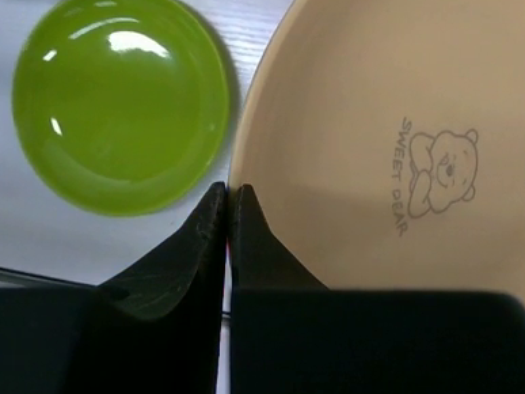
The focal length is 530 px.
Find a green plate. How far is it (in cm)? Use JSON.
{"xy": [122, 83], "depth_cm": 35.9}
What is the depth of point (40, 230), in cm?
38.0
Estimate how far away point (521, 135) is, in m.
0.19
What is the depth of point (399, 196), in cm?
18.6
